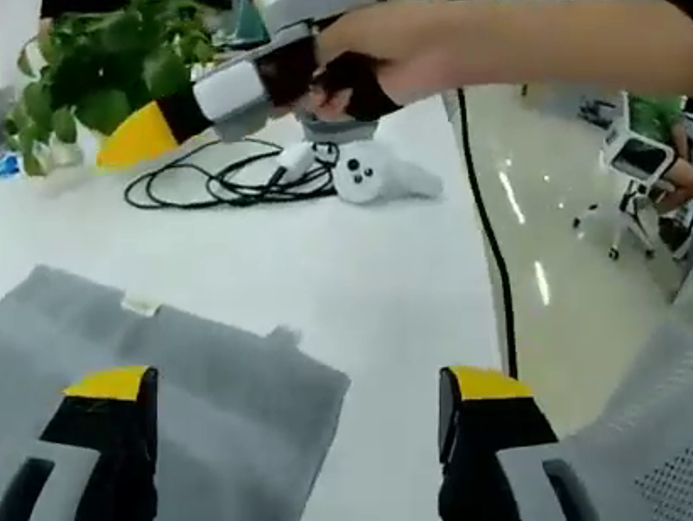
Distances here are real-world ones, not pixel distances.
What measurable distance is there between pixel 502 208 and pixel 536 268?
2.108 feet

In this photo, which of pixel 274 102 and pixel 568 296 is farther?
pixel 568 296

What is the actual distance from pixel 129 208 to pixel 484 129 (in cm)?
394.8

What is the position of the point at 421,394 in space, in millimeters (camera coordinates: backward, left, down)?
(-227, -52, 92)

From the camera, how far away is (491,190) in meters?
2.552

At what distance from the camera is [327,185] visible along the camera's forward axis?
459 millimetres

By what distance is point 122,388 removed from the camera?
3.35 inches

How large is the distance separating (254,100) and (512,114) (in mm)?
5040

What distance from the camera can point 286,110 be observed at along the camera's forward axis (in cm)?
19.6

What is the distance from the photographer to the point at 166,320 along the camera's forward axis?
259mm

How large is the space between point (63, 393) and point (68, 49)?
0.453 meters

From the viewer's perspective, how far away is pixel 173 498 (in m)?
0.150

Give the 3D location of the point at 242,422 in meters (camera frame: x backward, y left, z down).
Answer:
(-0.199, 0.061, 0.102)

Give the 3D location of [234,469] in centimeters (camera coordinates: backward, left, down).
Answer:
(-17.3, 5.9, 12.2)

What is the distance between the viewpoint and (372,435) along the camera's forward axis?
0.660 ft

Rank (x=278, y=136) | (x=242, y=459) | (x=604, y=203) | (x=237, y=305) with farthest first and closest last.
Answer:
(x=604, y=203) > (x=278, y=136) > (x=237, y=305) > (x=242, y=459)

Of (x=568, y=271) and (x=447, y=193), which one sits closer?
(x=447, y=193)

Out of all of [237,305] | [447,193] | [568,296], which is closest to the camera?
[237,305]

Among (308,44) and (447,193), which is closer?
(308,44)

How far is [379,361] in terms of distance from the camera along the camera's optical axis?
0.820 feet

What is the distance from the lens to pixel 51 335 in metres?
0.223

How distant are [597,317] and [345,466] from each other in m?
1.891

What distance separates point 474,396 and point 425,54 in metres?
0.163
